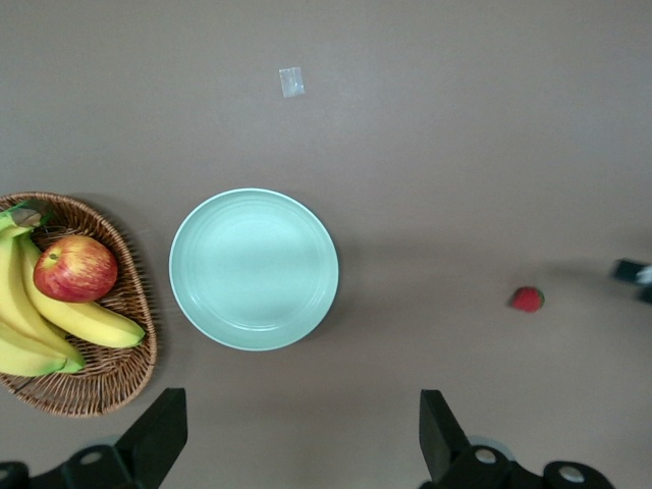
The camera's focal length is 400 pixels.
- the red-yellow apple horizontal side vs hand: Left.
- L/R of the pale mint-green plate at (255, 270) w.r.t. gripper: Left.
- TCP lateral offset to the brown wicker basket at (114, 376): 26 cm left.
- the pale mint-green plate along-axis offset from fingertips: 32 cm.
- tool tip to the brown wicker basket along axis: 32 cm.
